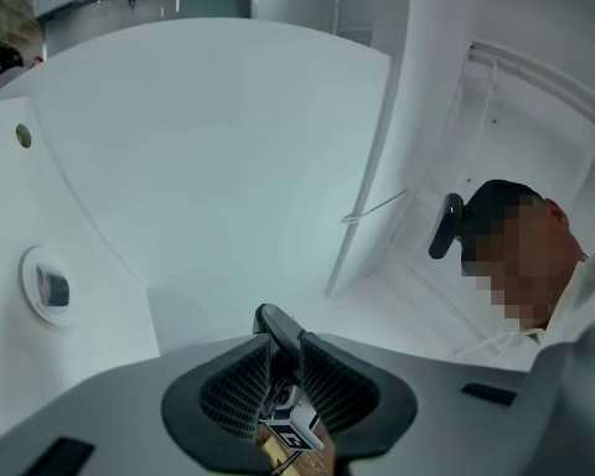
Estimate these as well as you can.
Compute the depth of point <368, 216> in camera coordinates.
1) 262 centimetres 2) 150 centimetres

2)

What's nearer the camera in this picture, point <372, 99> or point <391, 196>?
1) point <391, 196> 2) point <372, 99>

2)

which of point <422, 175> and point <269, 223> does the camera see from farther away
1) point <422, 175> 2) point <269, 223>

1)

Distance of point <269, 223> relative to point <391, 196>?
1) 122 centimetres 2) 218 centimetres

1)

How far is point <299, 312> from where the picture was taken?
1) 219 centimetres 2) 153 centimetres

1)

